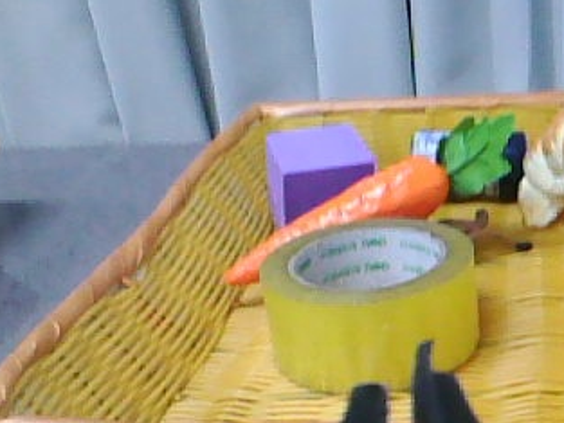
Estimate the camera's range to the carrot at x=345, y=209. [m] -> From the lens, the carrot at x=345, y=209 is about 0.517 m away.
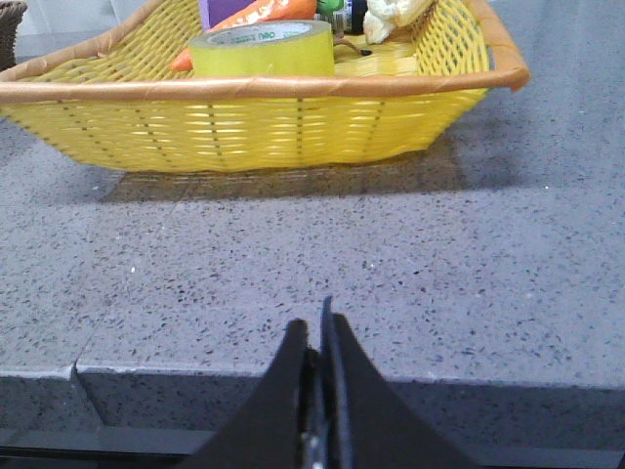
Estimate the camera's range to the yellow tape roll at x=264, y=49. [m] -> From the lens, the yellow tape roll at x=264, y=49 is about 0.326 m away.
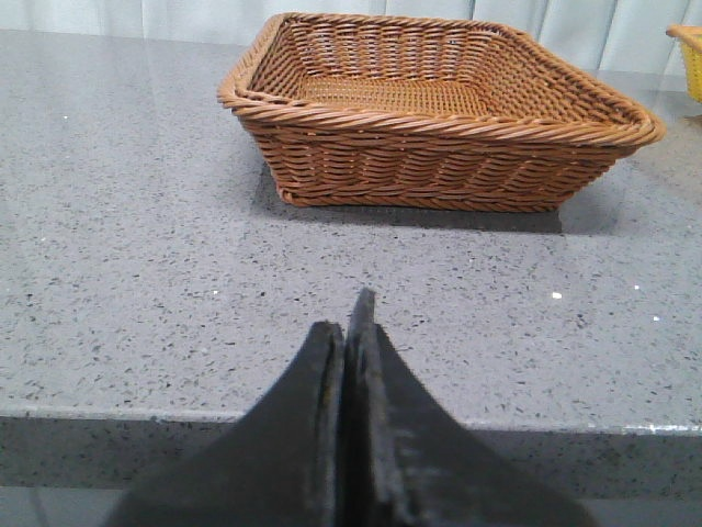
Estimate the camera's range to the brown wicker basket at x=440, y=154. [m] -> From the lens, the brown wicker basket at x=440, y=154 is about 0.281 m away.
